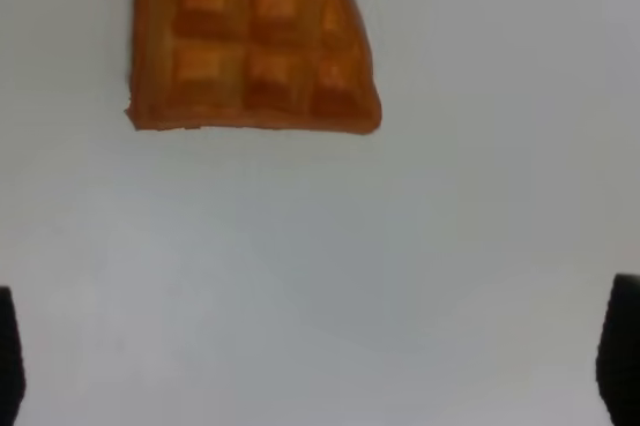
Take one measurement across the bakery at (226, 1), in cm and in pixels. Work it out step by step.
Real size: about 6.8 cm
Opposite edges: (133, 1), (356, 3)
Apparent size = sqrt((356 - 133)^2 + (3 - 1)^2) = 223 px
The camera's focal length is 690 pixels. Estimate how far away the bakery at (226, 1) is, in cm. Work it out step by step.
Depth = focal length * real size / apparent size = 690 * 6.8 / 223 = 21.0 cm
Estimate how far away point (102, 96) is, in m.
0.234
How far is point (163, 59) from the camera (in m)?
0.205
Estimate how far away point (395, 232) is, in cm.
27.6
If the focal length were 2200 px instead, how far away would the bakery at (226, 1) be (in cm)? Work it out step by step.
Depth = focal length * real size / apparent size = 2200 * 6.8 / 223 = 67.1 cm
